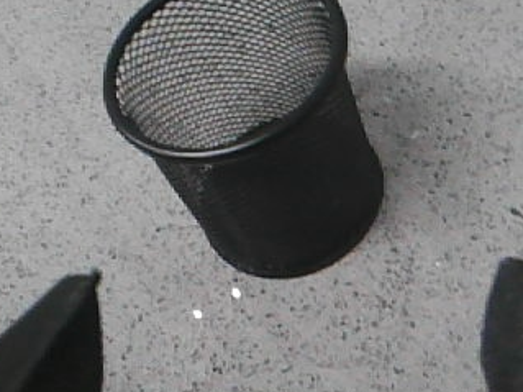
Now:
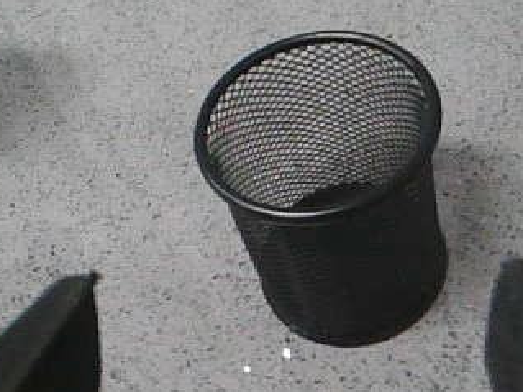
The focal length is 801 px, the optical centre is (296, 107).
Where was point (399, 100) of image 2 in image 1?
[309, 26]
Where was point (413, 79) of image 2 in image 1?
[318, 2]
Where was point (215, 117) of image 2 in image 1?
[124, 67]
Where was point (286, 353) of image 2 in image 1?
[235, 293]
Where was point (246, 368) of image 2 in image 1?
[197, 313]
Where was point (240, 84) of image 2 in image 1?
[145, 31]
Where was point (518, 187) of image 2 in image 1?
[445, 97]
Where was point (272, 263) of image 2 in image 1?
[204, 206]
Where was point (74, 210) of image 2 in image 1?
[9, 184]
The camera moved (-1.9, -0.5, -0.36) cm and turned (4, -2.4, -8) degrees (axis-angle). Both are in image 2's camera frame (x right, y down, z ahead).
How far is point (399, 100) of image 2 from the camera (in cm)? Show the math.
In image 1: (309, 26)
Lens distortion: small
With the camera's turn undone = (309, 26) rotated by (-4, 2.4, 8) degrees = (350, 87)
Parallax in x = 350 - 399 = -49 px
Pixels from centre = 350 - 296 = 54 px
Depth = (focal length · move right - pixels from centre · move ahead) / parallax = (801 · (-1.9) - 54 · (-0.36)) / (-49) = (-1521.9 - (-19.44)) / (-49) = -1502.46 / (-49) = 30.7 cm
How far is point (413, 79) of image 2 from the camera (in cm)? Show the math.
In image 1: (318, 2)
Lens distortion: small
With the camera's turn undone = (318, 2) rotated by (-4, 2.4, 8) degrees = (362, 64)
Parallax in x = 362 - 413 = -51 px
Pixels from centre = 362 - 296 = 66 px
Depth = (focal length · move right - pixels from centre · move ahead) / parallax = (801 · (-1.9) - 66 · (-0.36)) / (-51) = (-1521.9 - (-23.76)) / (-51) = -1498.14 / (-51) = 29.4 cm
